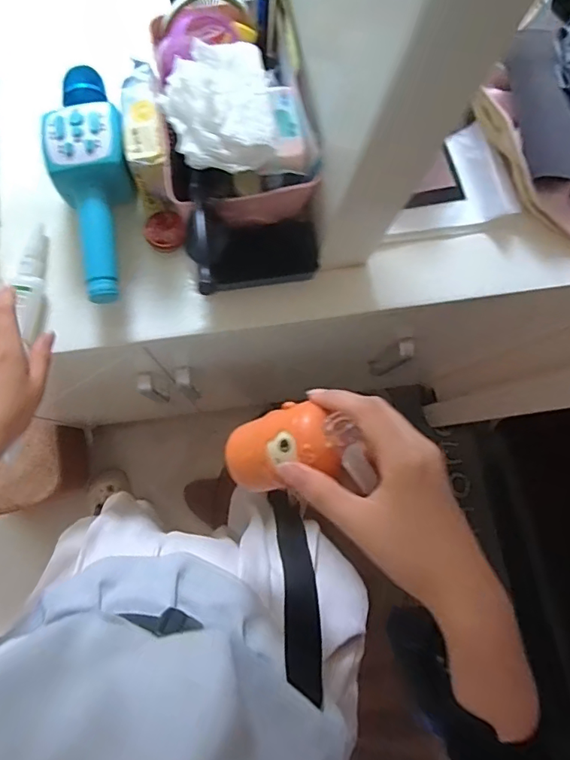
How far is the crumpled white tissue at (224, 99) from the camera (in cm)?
38.2
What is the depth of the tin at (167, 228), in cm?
48.4
